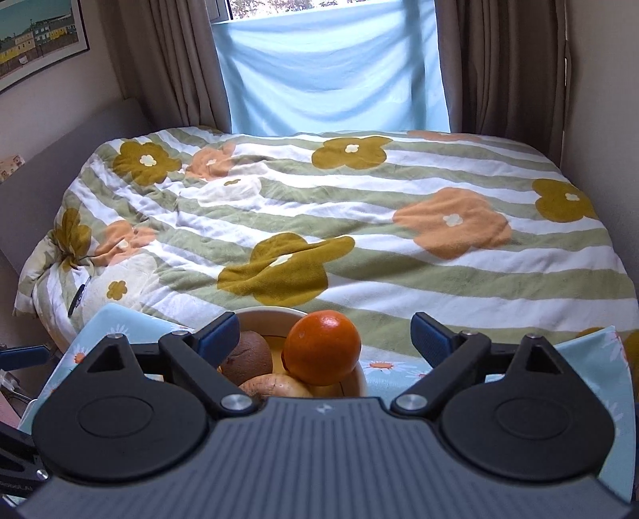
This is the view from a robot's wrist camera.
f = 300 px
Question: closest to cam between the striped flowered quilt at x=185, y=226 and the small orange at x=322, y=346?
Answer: the small orange

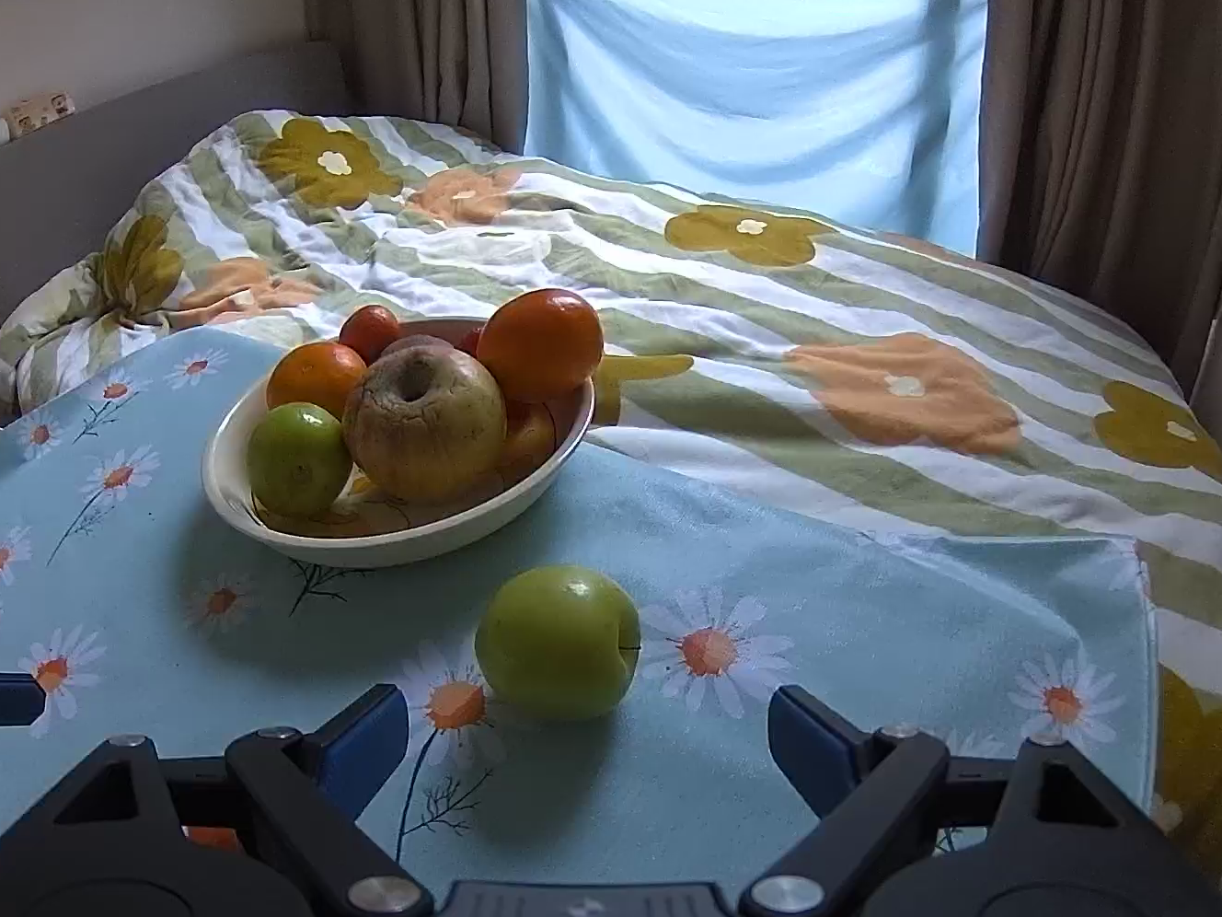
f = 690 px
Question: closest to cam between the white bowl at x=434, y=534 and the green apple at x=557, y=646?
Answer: the green apple

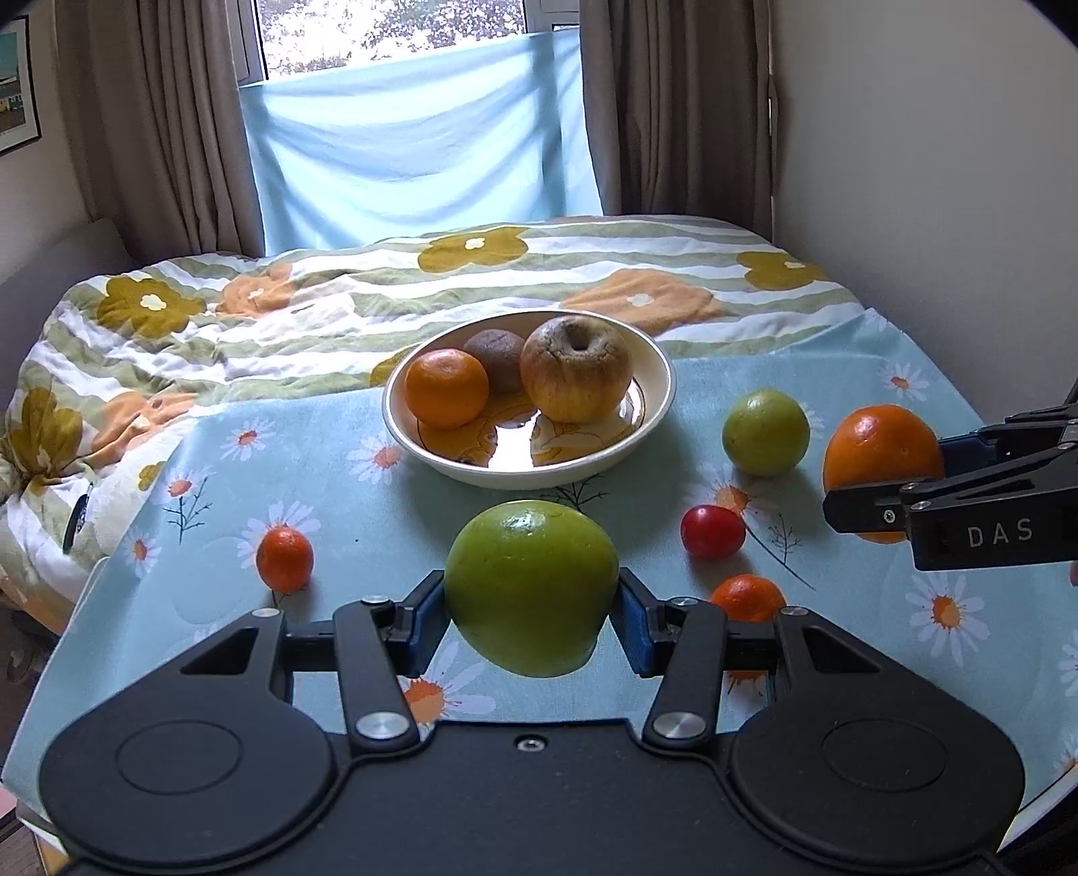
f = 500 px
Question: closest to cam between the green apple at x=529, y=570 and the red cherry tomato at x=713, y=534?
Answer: the green apple

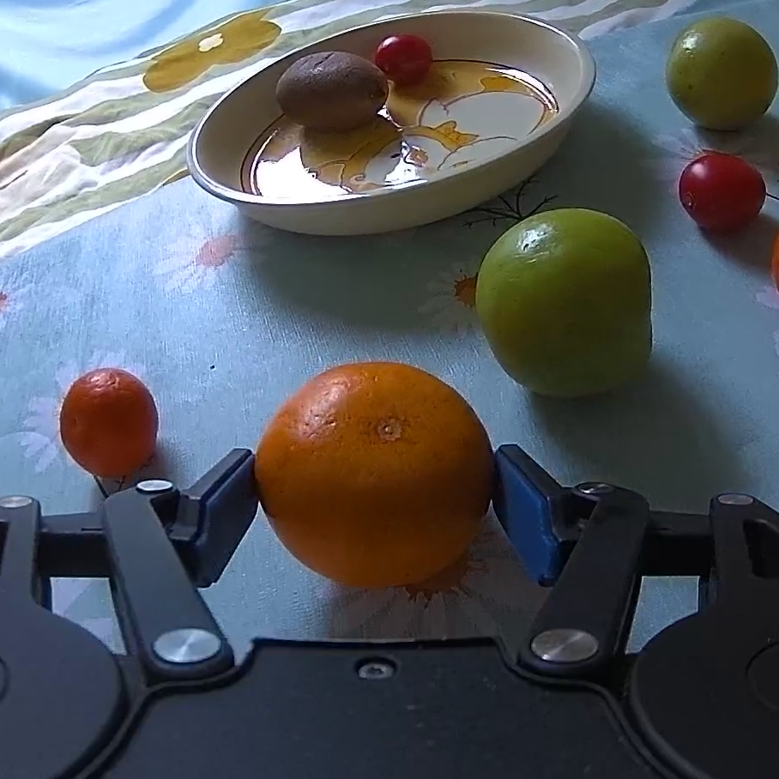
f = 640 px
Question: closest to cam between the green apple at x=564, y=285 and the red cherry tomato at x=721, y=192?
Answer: the green apple

